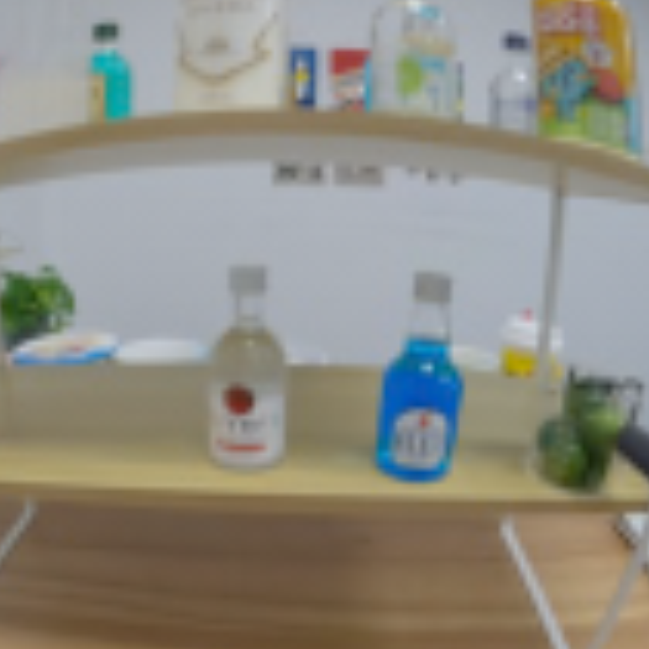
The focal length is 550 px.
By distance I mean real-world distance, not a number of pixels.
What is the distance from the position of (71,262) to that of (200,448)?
79.37 inches

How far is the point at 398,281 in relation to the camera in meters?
2.114

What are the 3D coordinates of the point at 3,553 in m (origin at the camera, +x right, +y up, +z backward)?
(-0.289, -0.194, -0.391)

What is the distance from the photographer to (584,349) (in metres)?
2.207

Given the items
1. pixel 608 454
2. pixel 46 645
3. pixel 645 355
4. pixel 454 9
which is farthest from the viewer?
pixel 645 355

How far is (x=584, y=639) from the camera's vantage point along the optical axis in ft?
1.102

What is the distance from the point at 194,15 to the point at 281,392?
0.614 ft

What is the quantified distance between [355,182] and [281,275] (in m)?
0.460

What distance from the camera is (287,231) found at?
2053mm

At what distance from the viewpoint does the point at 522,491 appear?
0.254m

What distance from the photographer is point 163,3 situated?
71.12 inches

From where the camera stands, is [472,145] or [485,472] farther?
[485,472]

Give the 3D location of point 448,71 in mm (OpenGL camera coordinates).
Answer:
(57, 118, -221)

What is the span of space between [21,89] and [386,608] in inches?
16.52

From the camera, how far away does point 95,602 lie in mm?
353

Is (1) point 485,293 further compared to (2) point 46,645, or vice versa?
(1) point 485,293

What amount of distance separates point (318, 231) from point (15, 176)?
178.3 cm

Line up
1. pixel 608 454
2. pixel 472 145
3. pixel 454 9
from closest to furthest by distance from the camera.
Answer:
pixel 472 145 < pixel 608 454 < pixel 454 9

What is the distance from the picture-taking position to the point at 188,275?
2070 mm

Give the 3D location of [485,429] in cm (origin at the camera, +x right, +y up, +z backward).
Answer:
(10.3, -6.3, -32.8)

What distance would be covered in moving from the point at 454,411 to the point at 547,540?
1.028 feet

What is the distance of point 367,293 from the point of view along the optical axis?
211.8cm

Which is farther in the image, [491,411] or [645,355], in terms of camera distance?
[645,355]
